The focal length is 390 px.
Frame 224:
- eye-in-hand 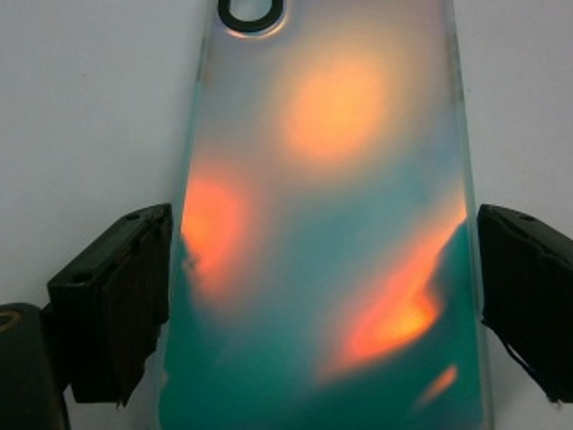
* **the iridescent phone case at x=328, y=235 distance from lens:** 83 millimeters
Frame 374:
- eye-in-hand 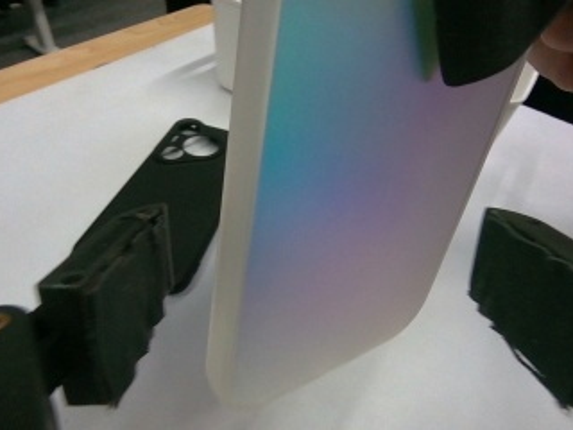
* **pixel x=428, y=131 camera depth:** 83 millimeters
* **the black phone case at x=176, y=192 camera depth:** 280 millimeters
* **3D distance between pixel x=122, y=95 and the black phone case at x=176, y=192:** 159 millimeters
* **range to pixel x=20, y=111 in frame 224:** 119 millimeters
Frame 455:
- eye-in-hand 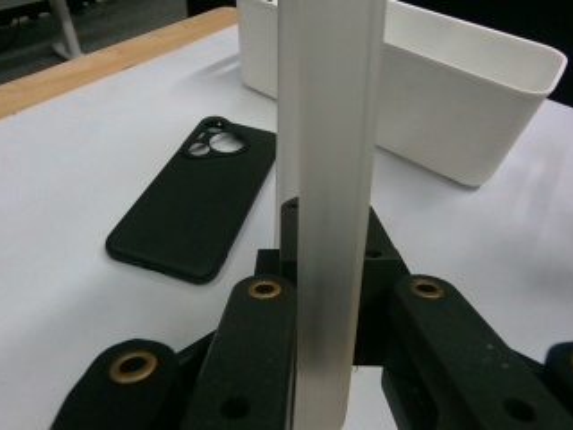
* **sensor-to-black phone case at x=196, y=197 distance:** 279 millimeters
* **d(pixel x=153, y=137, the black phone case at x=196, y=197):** 99 millimeters
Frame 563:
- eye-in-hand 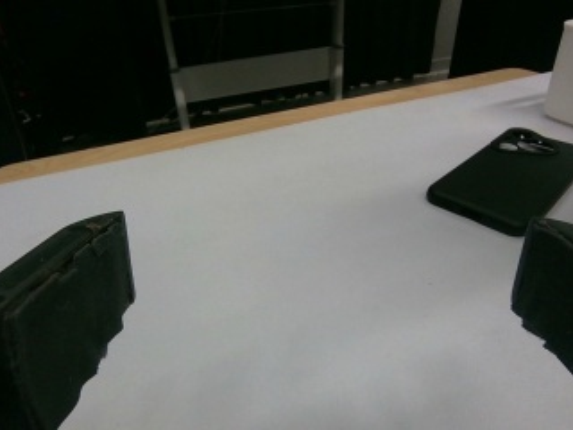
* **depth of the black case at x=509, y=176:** 307 millimeters
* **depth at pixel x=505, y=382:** 176 millimeters
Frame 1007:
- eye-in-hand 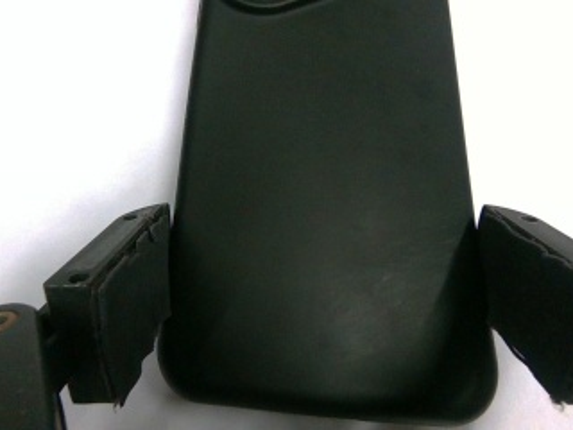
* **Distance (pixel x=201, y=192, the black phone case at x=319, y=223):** 27 millimeters
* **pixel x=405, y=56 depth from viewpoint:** 99 millimeters
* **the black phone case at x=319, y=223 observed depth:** 85 millimeters
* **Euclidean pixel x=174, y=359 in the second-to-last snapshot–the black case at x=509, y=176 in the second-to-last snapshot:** 279 millimeters
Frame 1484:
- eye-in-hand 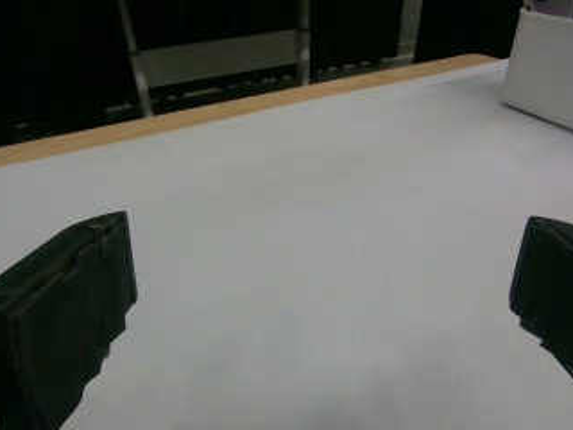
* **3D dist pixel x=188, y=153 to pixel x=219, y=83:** 1903 millimeters
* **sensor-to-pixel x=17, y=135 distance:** 1721 millimeters
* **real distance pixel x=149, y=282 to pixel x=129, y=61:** 1683 millimeters
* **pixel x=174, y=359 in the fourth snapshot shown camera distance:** 193 millimeters
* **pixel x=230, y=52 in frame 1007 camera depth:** 97 millimeters
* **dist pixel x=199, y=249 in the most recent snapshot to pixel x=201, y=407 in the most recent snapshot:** 102 millimeters
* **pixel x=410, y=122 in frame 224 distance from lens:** 92 millimeters
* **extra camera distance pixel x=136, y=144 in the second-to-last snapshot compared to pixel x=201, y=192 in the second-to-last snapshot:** 34 millimeters
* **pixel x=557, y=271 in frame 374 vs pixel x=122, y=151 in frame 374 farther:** pixel x=122, y=151 in frame 374
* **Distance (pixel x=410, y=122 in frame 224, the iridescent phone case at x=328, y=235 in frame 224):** 35 millimeters
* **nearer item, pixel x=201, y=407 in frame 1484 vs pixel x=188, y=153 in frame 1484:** pixel x=201, y=407 in frame 1484
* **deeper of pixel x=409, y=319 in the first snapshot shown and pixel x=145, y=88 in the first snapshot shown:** pixel x=145, y=88 in the first snapshot shown
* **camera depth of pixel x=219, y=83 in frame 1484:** 2113 millimeters
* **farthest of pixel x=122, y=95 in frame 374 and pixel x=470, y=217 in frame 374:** pixel x=122, y=95 in frame 374
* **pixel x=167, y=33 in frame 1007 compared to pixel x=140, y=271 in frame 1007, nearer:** pixel x=140, y=271 in frame 1007
